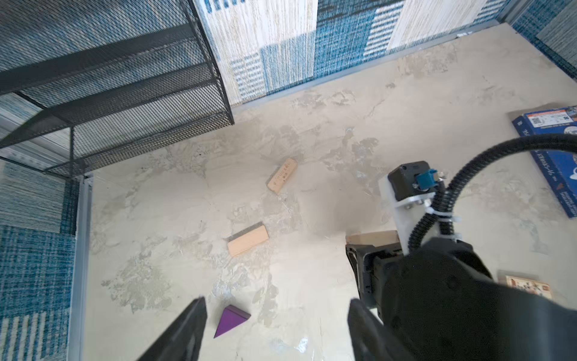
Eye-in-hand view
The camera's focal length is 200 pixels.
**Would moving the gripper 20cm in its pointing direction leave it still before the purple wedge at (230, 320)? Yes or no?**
No.

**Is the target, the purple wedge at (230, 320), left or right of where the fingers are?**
Left.

